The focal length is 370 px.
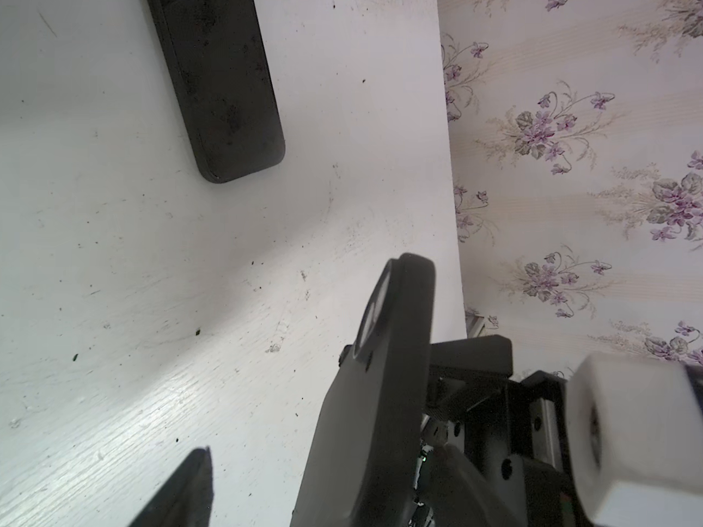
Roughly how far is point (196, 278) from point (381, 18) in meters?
0.331

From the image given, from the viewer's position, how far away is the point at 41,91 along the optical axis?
0.164 m

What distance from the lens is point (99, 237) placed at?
18.8 cm

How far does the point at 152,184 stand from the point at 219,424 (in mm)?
160

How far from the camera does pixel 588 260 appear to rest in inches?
24.03

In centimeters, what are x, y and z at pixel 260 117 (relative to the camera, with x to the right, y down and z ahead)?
(-6.7, -9.9, 26.0)

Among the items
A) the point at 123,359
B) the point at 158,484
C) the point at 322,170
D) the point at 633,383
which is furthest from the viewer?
the point at 322,170

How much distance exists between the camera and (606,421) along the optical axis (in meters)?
0.093

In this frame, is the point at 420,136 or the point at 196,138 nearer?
the point at 196,138

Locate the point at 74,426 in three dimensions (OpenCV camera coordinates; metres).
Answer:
(-0.146, 0.080, 0.183)

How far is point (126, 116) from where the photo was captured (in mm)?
195

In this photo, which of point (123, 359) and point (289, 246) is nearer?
point (123, 359)

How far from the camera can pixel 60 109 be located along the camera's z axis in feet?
0.559

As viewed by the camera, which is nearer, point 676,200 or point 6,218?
point 6,218

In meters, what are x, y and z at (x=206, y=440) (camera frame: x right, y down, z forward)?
(-0.101, 0.114, 0.249)

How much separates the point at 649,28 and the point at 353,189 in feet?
1.405

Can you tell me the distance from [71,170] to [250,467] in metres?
0.228

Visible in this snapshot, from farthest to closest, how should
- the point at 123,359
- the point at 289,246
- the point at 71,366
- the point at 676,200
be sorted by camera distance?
the point at 676,200, the point at 289,246, the point at 123,359, the point at 71,366

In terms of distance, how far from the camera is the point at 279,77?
28.4 centimetres

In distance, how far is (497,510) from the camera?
0.073 meters

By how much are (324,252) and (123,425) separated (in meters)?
0.198

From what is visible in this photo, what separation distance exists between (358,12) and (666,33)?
15.35 inches

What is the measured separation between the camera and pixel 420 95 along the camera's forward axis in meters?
0.478
